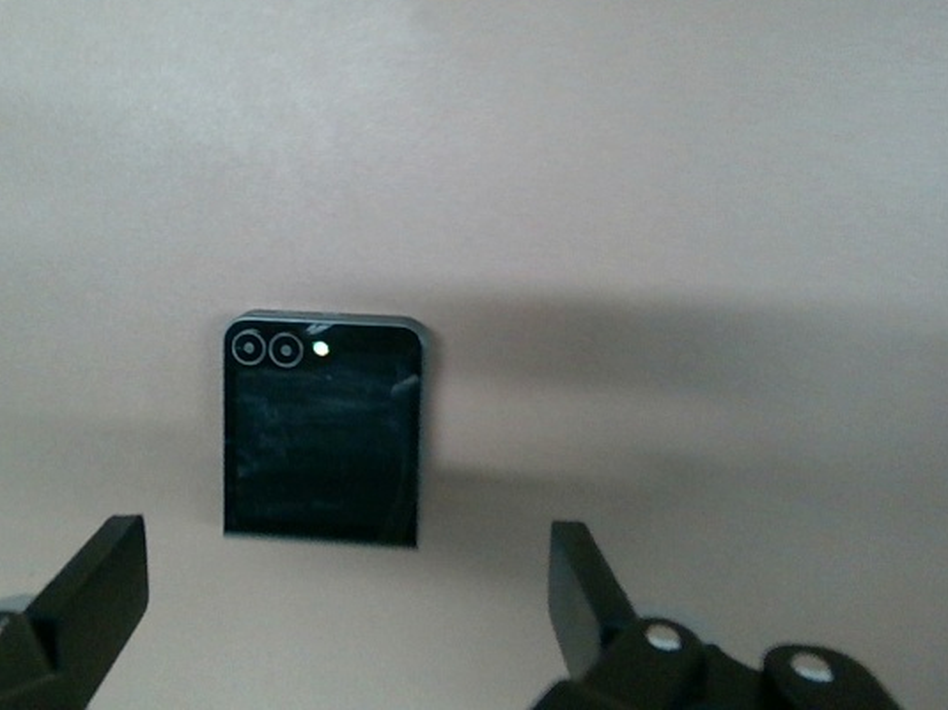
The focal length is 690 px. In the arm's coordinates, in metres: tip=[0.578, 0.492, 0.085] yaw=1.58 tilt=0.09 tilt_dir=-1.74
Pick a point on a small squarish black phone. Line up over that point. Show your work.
Small squarish black phone: at (323, 431)
Where the gripper would land: (385, 438)
Offset right in the image ~ -0.022 m
Offset up in the image ~ 0.001 m
Image right, in the arm's axes = (cos(yaw), sin(yaw)) = (cos(1.58), sin(1.58)) = (-0.009, 1.000)
Image up, in the arm's axes = (-sin(yaw), cos(yaw)) = (-1.000, -0.009)
Move = offset right * image right + offset up * image up = -0.022 * (-0.009, 1.000) + 0.001 * (-1.000, -0.009) = (-0.001, -0.022) m
Target = tip + move = (0.578, 0.492) + (-0.001, -0.022) = (0.577, 0.470) m
Distance to move = sqrt((-0.001)**2 + (-0.022)**2) = 0.022 m
Already lined up (within 0.02 m)? 0.022 >= 0.02, so no
